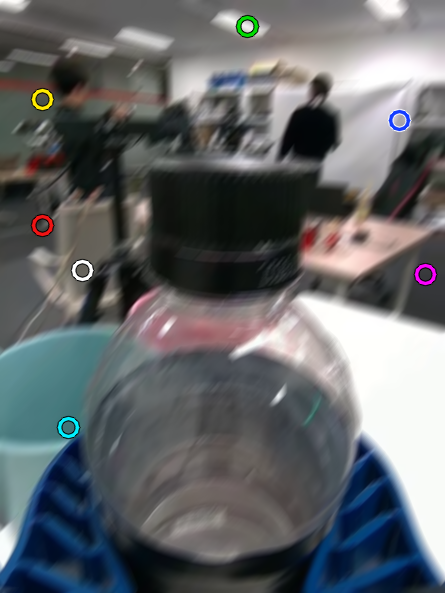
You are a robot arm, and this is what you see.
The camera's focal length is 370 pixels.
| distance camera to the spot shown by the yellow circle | 6.13 metres. |
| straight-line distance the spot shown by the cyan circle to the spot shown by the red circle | 5.16 metres. |
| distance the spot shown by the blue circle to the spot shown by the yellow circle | 5.77 metres. |
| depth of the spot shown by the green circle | 5.70 metres. |
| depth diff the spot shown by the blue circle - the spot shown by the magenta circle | 1.67 metres. |
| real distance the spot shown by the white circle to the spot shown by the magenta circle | 3.27 metres. |
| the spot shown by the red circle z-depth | 4.90 metres. |
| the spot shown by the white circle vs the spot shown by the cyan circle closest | The spot shown by the cyan circle. |
